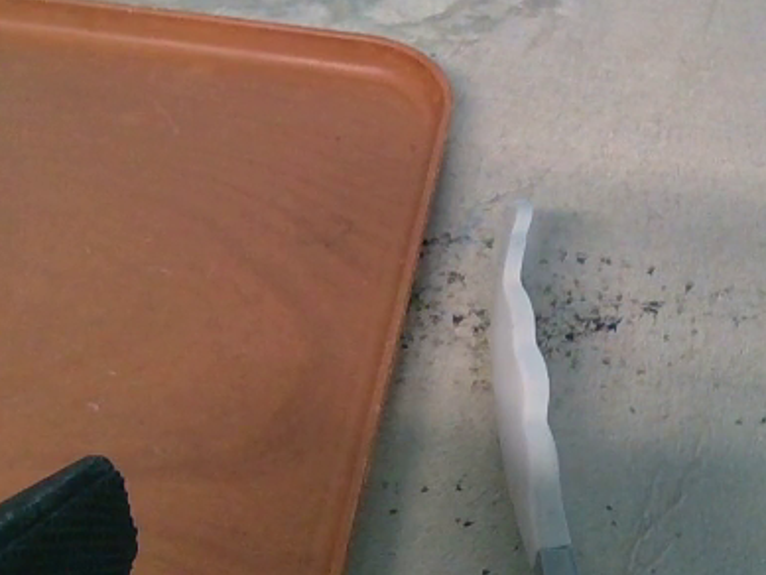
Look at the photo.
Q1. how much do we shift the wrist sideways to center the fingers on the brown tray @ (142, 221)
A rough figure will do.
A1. 10 cm left.

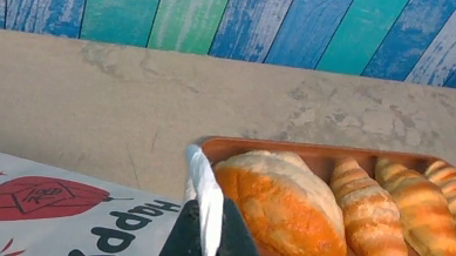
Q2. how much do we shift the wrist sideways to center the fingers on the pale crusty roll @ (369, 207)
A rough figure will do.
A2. 17 cm right.

